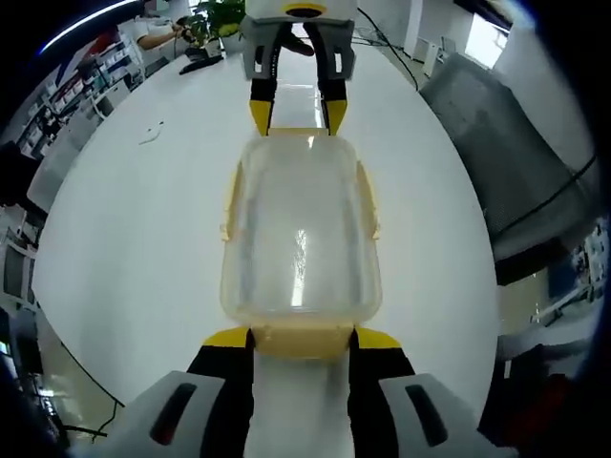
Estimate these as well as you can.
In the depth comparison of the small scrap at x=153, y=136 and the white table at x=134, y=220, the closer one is the white table.
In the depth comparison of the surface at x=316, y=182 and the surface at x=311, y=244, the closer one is the surface at x=311, y=244.
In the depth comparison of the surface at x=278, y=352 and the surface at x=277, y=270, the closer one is the surface at x=278, y=352.
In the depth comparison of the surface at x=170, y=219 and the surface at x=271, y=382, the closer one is the surface at x=271, y=382.
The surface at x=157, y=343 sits 0.15 meters from the camera.
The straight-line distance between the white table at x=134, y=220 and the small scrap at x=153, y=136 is 0.21 meters.
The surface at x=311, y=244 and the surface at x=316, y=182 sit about 0.06 meters from each other.
